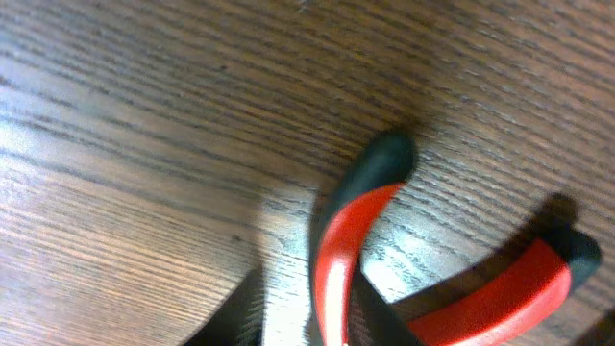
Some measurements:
Operator: What is the distance between the camera and the point at x=215, y=297?
Robot: Around 103mm
Operator: how much further is the point at x=546, y=331 than the point at x=230, y=103 from the cam
Robot: Around 27mm
Operator: Please tell me the depth of the point at x=272, y=223 as seen from the camera.
Robot: Around 90mm
